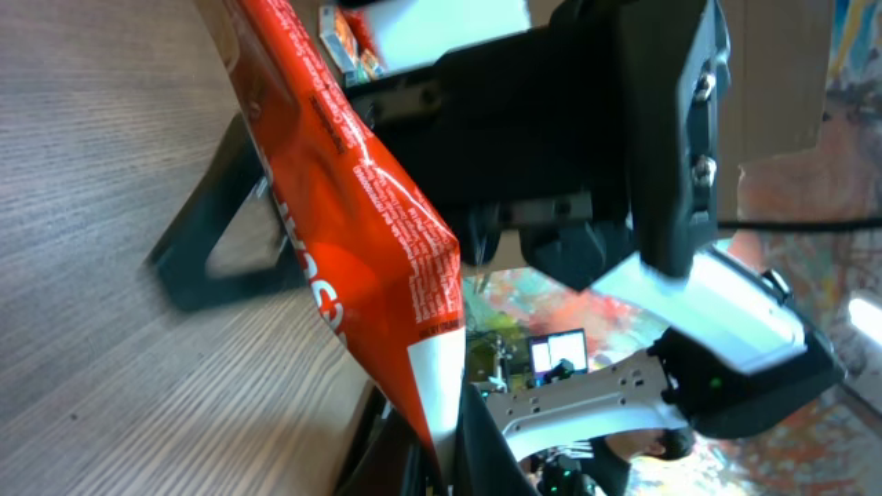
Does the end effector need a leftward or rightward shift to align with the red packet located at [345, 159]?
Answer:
left
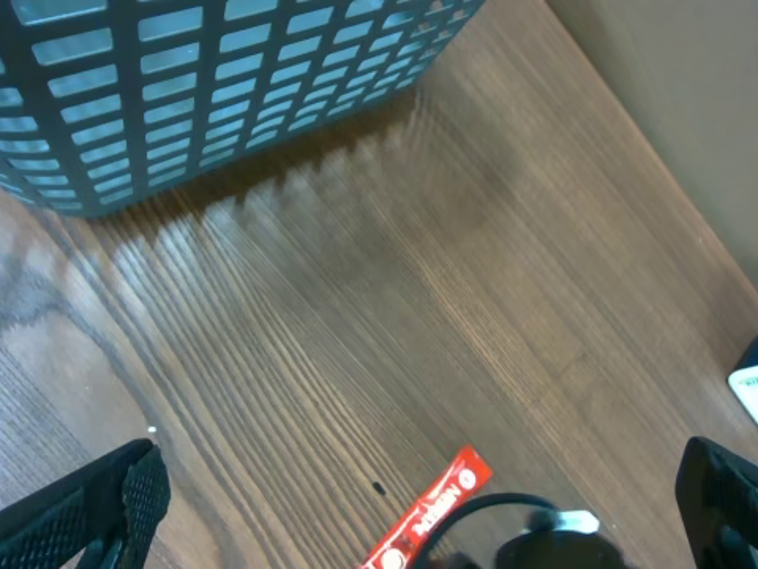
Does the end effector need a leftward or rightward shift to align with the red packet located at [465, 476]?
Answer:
right
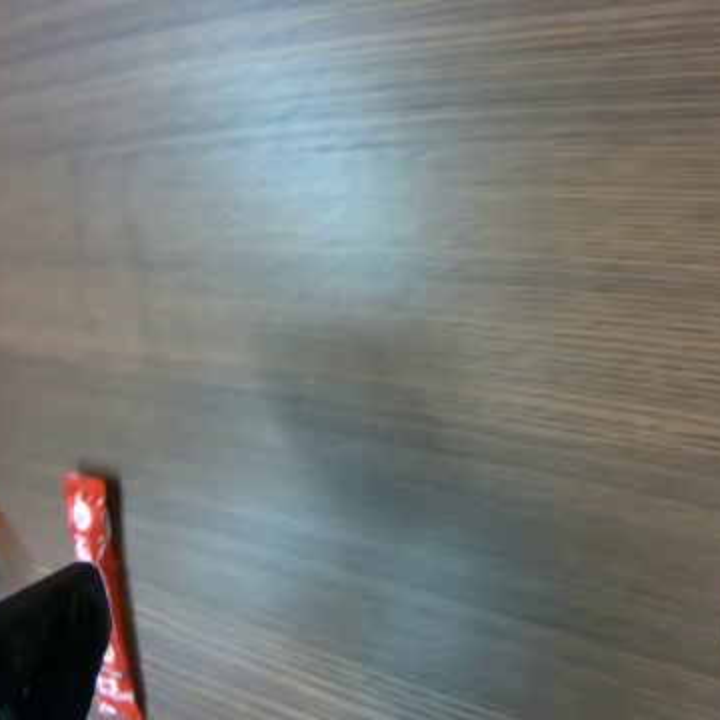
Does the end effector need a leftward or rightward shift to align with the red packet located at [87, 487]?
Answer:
left
